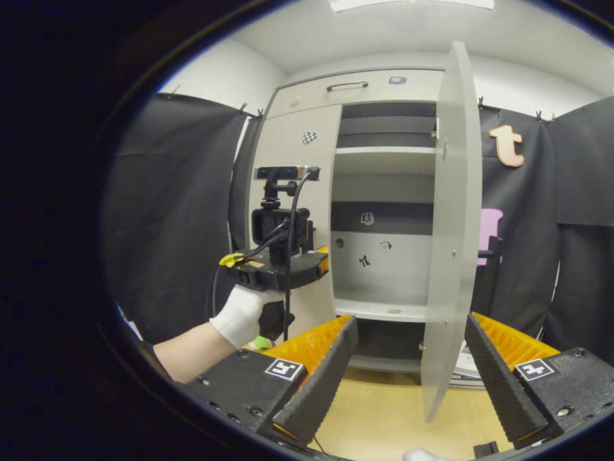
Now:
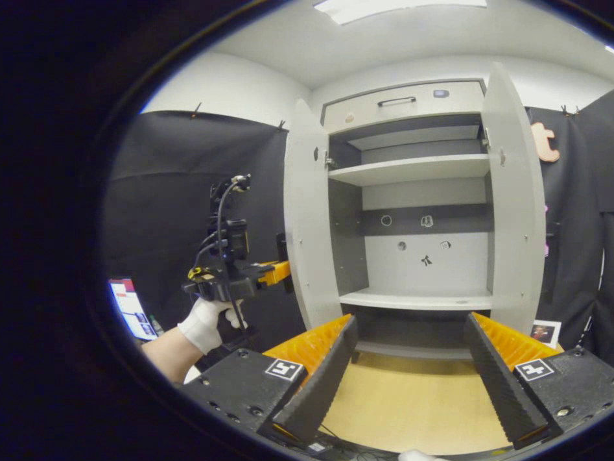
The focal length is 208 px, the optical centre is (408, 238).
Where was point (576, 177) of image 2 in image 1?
[538, 185]
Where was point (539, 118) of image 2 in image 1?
[508, 121]
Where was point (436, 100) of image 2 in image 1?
[390, 86]
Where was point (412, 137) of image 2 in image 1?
[361, 126]
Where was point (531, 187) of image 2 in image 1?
[465, 185]
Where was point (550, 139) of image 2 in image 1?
[516, 143]
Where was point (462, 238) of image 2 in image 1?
[404, 240]
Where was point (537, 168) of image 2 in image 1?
[477, 165]
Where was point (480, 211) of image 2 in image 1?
[427, 213]
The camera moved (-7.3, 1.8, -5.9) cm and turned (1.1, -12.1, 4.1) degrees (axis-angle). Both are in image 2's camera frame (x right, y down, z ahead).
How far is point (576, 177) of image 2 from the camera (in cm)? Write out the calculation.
Same point in image 1: (538, 185)
Lens distortion: too large to triangulate
Depth by eye ~ 81.8 cm
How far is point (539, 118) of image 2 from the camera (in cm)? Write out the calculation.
Same point in image 1: (508, 121)
Lens distortion: too large to triangulate
Depth by eye ~ 83.5 cm
